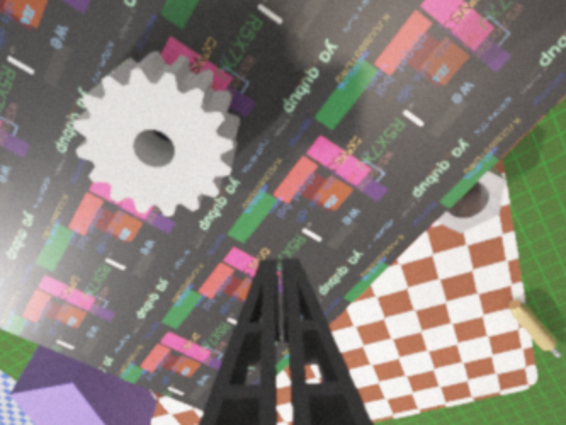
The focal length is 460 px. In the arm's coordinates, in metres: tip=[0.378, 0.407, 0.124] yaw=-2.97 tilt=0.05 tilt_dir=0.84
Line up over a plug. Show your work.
Plug: at (534, 327)
Where the gripper would land: (281, 197)
Error right in the image: about 0.140 m
Error up in the image: about -0.123 m
Image right, in the arm's axes = (cos(yaw), sin(yaw)) = (cos(-2.97), sin(-2.97)) = (-0.985, -0.171)
Image up, in the arm's axes = (-sin(yaw), cos(yaw)) = (0.171, -0.985)
Move = error right * image right + error up * image up = 0.140 * (-0.985, -0.171) + (-0.123) * (0.171, -0.985) = (-0.159, 0.097) m
Goal = tip + move = (0.378, 0.407) + (-0.159, 0.097) = (0.219, 0.504) m
Distance to move = sqrt((-0.159)^2 + 0.097^2) = 0.186 m
Lined up before moving (within 0.02 m)? 0.186 >= 0.02, so no
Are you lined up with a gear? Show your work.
Gear: at (150, 153)
Where the gripper would land: (281, 197)
Error right in the image: about -0.036 m
Error up in the image: about 0.022 m
Image right, in the arm's axes = (cos(yaw), sin(yaw)) = (cos(-2.97), sin(-2.97)) = (-0.985, -0.171)
Image up, in the arm's axes = (-sin(yaw), cos(yaw)) = (0.171, -0.985)
Move = error right * image right + error up * image up = -0.036 * (-0.985, -0.171) + 0.022 * (0.171, -0.985) = (0.039, -0.016) m
Goal = tip + move = (0.378, 0.407) + (0.039, -0.016) = (0.417, 0.391) m
Distance to move = sqrt(0.039^2 + (-0.016)^2) = 0.042 m
Lined up (within 0.02 m)? 0.042 >= 0.02, so no
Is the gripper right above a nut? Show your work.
Nut: at (476, 203)
Where the gripper would land: (281, 197)
Error right in the image: about 0.091 m
Error up in the image: about -0.040 m
Image right, in the arm's axes = (cos(yaw), sin(yaw)) = (cos(-2.97), sin(-2.97)) = (-0.985, -0.171)
Image up, in the arm's axes = (-sin(yaw), cos(yaw)) = (0.171, -0.985)
Move = error right * image right + error up * image up = 0.091 * (-0.985, -0.171) + (-0.040) * (0.171, -0.985) = (-0.096, 0.024) m
Goal = tip + move = (0.378, 0.407) + (-0.096, 0.024) = (0.282, 0.431) m
Distance to move = sqrt((-0.096)^2 + 0.024^2) = 0.099 m
Lined up (within 0.02 m)? 0.099 >= 0.02, so no
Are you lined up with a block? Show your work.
Block: at (85, 412)
Where the gripper would land: (281, 197)
Error right in the image: about -0.112 m
Error up in the image: about -0.147 m
Image right, in the arm's axes = (cos(yaw), sin(yaw)) = (cos(-2.97), sin(-2.97)) = (-0.985, -0.171)
Image up, in the arm's axes = (-sin(yaw), cos(yaw)) = (0.171, -0.985)
Move = error right * image right + error up * image up = -0.112 * (-0.985, -0.171) + (-0.147) * (0.171, -0.985) = (0.085, 0.164) m
Goal = tip + move = (0.378, 0.407) + (0.085, 0.164) = (0.463, 0.571) m
Distance to move = sqrt(0.085^2 + 0.164^2) = 0.185 m
Lined up (within 0.02 m)? 0.185 >= 0.02, so no
